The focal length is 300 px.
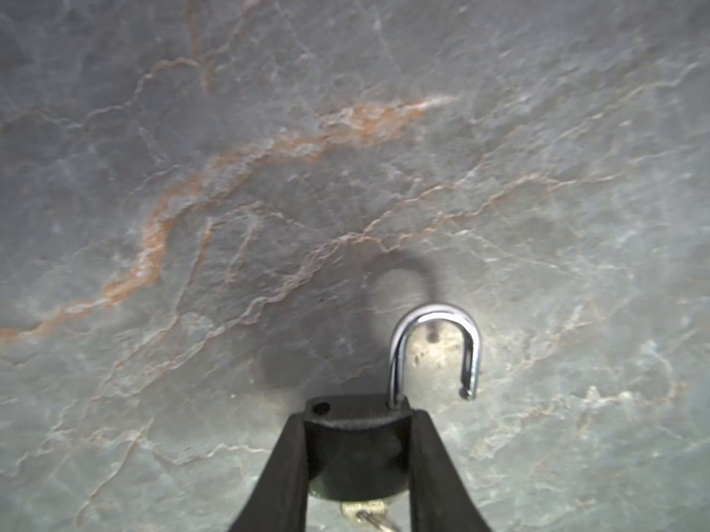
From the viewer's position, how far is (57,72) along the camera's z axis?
81mm

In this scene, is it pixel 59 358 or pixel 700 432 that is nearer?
pixel 59 358

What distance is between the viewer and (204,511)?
115 mm

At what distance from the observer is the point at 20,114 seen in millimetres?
82

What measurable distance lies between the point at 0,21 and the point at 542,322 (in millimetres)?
180

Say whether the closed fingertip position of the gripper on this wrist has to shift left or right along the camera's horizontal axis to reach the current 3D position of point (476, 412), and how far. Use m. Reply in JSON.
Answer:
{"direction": "right", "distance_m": 0.047}

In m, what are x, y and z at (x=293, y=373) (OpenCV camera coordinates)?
(-0.021, 0.035, 0.105)

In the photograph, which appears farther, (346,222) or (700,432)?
(700,432)

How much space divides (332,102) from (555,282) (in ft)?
0.301

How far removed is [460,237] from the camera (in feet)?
0.321

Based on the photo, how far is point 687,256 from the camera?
104mm

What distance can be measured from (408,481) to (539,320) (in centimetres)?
6.6

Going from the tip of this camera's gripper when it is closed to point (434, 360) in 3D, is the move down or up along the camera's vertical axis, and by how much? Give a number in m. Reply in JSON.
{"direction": "up", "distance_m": 0.018}

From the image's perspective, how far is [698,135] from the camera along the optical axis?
0.313 ft

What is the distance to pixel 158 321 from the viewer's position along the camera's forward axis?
9.8 centimetres

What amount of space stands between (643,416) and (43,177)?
22.1cm

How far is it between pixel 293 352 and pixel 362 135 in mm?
70

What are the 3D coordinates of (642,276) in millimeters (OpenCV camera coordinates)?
(100, 3, 105)

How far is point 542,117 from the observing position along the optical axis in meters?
0.091

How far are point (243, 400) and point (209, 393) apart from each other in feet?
0.039

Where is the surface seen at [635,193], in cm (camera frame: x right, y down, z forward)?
(9.1, -2.2, 9.8)

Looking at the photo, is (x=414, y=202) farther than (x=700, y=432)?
No

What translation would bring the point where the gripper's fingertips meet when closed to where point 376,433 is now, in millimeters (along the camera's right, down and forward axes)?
(8, -7, -12)

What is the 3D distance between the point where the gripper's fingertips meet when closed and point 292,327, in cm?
3.6

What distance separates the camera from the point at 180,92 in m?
0.084
